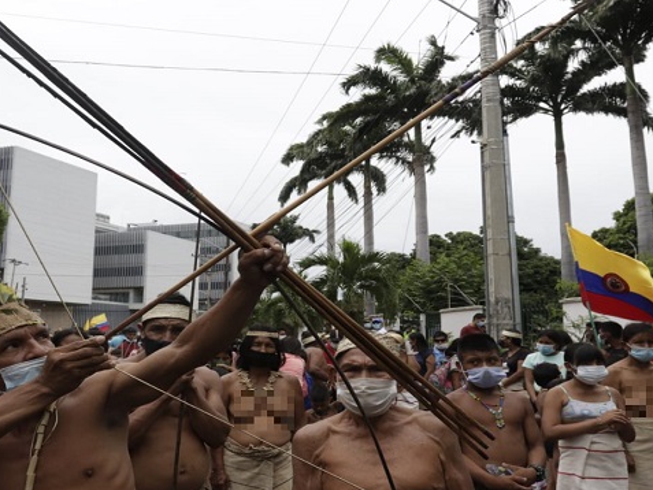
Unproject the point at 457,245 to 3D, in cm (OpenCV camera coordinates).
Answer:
(866, 5, 4781)

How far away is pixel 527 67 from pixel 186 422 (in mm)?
27656

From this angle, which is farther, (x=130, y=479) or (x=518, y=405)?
(x=518, y=405)

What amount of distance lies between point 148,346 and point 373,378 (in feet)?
5.27

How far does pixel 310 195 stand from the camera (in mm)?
2205

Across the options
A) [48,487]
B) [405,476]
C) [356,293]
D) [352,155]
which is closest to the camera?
[48,487]

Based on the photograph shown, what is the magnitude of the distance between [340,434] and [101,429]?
4.30ft

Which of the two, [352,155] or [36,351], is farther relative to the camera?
[352,155]

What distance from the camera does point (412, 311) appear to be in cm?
2732

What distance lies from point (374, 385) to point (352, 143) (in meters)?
24.7

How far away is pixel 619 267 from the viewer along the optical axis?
332 inches

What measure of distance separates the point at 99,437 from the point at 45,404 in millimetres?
306

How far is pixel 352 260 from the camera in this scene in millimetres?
20658

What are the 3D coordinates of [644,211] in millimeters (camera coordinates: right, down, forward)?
(11021, -1162, 25571)

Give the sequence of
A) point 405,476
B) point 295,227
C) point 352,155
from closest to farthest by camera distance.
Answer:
point 405,476, point 352,155, point 295,227

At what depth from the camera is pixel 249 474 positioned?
542cm

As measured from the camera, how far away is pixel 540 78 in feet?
96.0

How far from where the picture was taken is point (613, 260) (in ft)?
27.9

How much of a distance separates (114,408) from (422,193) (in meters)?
28.2

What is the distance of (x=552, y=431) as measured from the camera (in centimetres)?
543

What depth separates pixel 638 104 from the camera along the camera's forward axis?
26.6 metres

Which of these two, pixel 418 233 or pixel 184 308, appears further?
pixel 418 233

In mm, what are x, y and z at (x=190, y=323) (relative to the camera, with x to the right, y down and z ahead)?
(-453, 263, 2342)
